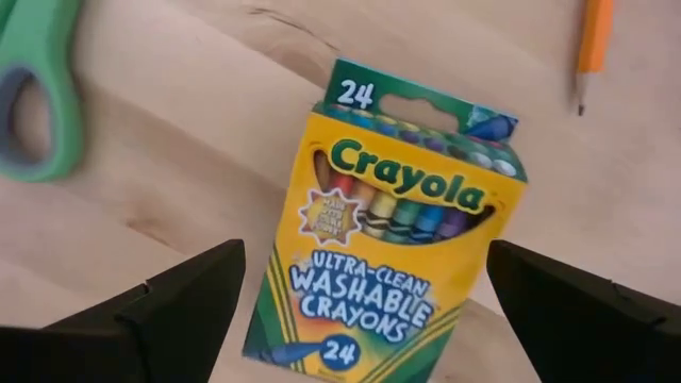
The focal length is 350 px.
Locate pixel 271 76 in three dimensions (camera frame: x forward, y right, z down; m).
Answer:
(0.124, -0.026, -0.042)

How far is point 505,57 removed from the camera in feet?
0.384

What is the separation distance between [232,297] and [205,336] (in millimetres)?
15

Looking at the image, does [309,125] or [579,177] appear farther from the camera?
[579,177]

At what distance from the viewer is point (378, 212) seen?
105mm

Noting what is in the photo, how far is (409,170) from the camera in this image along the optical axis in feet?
0.331

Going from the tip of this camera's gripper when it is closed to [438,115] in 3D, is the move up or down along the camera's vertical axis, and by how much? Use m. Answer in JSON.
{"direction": "up", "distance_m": 0.046}

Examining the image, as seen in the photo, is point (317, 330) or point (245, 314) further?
point (245, 314)

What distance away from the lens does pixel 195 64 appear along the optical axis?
0.408ft

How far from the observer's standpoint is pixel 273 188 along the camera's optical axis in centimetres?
13.7

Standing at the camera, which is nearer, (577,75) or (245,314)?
(577,75)

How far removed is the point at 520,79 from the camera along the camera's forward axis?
0.119m

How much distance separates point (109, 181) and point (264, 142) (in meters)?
0.070

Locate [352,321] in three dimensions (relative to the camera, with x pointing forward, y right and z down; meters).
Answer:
(0.117, 0.003, 0.044)

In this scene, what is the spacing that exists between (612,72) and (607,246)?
0.067m

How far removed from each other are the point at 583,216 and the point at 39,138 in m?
0.219

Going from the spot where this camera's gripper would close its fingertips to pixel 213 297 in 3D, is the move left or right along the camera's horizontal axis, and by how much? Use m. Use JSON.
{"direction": "left", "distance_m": 0.043}

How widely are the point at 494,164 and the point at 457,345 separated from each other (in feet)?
0.304

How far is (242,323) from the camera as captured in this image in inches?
6.23

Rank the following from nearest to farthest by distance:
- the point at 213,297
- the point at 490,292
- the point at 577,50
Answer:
1. the point at 213,297
2. the point at 577,50
3. the point at 490,292

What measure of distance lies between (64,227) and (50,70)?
0.069m

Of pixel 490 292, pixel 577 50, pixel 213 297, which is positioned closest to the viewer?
pixel 213 297

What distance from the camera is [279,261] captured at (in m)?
0.112

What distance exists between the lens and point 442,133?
0.371 feet

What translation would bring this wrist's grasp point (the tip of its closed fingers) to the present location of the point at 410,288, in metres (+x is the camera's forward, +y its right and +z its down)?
(0.003, 0.011, 0.013)

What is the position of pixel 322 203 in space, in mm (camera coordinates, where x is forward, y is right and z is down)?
(106, -7, 4)

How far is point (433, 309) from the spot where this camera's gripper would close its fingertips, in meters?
0.029
